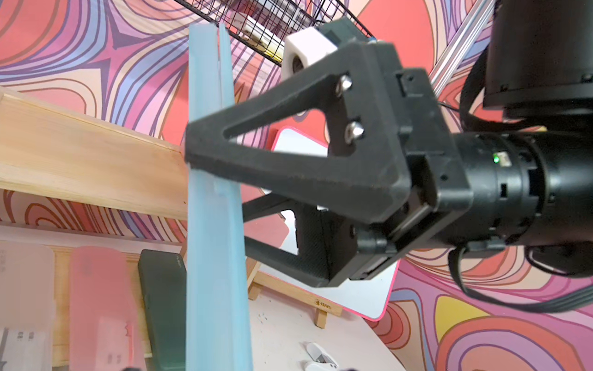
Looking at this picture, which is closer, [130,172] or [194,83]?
[194,83]

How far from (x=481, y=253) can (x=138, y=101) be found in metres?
0.502

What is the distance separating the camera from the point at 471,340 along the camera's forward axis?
678mm

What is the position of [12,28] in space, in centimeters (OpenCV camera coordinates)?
(-36.7, -19.0, 36.0)

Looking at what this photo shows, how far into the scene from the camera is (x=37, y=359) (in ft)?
0.815

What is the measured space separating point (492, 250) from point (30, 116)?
38.8cm

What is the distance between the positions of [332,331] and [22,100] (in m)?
0.631

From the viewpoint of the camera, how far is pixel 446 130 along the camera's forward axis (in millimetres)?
136

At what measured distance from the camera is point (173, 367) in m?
0.324

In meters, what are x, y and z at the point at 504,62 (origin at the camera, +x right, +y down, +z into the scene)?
(0.093, -0.052, 0.166)

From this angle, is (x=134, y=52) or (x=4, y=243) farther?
(x=134, y=52)

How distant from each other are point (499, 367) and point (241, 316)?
72.3cm

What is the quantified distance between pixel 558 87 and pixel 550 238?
0.064 m

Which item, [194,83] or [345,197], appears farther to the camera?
[194,83]

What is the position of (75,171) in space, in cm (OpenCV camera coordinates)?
(-18.9, -1.2, 23.9)

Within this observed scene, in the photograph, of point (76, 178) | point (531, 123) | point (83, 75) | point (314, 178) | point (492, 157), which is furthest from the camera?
point (83, 75)

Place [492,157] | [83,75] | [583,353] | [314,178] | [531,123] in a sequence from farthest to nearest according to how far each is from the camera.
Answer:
[583,353] > [83,75] > [531,123] > [492,157] > [314,178]

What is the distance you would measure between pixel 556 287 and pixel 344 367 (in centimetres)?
39.2

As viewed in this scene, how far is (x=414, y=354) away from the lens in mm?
745

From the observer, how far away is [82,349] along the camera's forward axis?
284mm

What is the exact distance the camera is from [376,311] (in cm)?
67.7

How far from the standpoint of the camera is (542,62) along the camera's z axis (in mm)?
155

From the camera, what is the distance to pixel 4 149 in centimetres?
21.1
